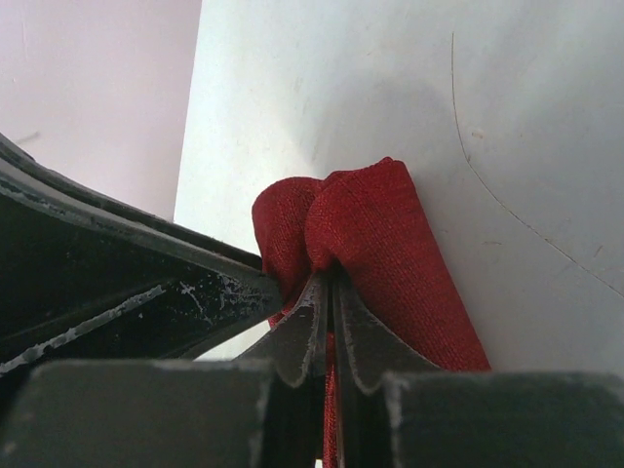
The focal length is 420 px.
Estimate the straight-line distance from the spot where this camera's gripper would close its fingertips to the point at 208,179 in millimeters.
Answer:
187

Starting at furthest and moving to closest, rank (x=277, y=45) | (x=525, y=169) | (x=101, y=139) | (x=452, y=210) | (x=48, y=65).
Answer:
(x=101, y=139)
(x=48, y=65)
(x=277, y=45)
(x=452, y=210)
(x=525, y=169)

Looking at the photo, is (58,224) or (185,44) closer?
(58,224)

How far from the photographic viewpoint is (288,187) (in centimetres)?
13.1

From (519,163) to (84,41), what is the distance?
0.369 meters

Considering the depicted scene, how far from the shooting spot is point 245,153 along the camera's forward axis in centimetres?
24.5

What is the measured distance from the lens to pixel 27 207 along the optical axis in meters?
0.100

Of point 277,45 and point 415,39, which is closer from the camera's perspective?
point 415,39

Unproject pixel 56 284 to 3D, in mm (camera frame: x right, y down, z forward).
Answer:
(-63, 12, 106)

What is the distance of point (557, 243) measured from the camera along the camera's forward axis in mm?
92

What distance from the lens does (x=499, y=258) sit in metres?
0.105

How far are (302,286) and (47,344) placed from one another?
70mm

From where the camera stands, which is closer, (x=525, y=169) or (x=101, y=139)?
(x=525, y=169)

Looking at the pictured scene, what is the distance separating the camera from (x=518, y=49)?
9.7 centimetres

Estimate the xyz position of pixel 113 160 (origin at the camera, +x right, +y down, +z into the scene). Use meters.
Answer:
(-0.197, -0.073, 0.429)

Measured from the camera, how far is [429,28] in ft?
0.395

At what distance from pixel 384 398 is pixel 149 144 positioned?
446mm

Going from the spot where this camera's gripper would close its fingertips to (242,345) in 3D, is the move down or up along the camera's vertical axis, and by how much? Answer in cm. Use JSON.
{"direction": "down", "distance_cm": 5.7}

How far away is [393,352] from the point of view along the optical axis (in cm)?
8.1

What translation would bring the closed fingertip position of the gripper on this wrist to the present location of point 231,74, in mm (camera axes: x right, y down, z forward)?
(-55, -112, 105)

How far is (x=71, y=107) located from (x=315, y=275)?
1.144 ft

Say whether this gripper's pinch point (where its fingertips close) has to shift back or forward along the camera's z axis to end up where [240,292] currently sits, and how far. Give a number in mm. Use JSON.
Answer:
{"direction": "back", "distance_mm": 18}

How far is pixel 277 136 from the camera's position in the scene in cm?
20.9

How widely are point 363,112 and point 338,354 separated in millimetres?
96

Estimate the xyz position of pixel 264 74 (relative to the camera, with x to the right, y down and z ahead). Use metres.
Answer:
(-0.024, -0.081, 0.216)

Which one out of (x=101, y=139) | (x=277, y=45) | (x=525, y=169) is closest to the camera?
(x=525, y=169)
